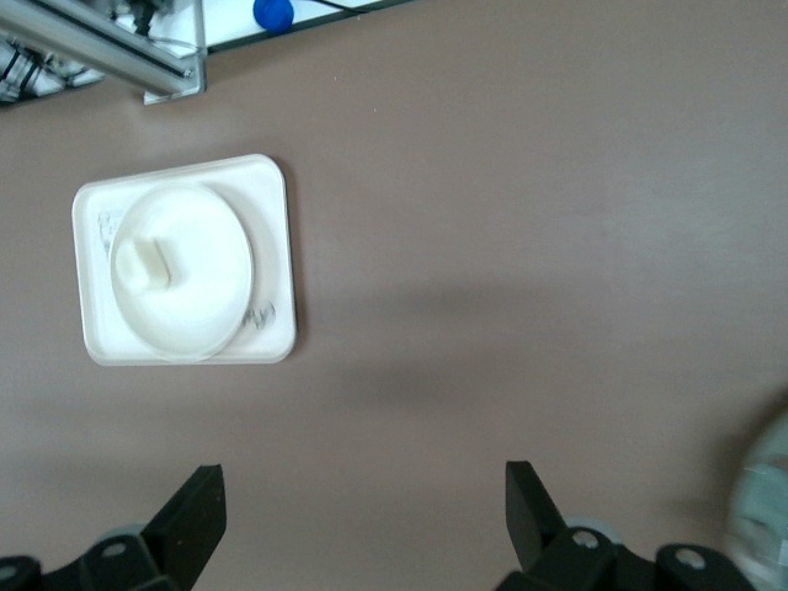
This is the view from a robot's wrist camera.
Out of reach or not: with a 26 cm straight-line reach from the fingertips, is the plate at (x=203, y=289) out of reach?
yes
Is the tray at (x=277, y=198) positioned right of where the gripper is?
no
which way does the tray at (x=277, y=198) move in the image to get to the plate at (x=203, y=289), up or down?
down
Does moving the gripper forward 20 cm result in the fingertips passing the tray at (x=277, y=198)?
no
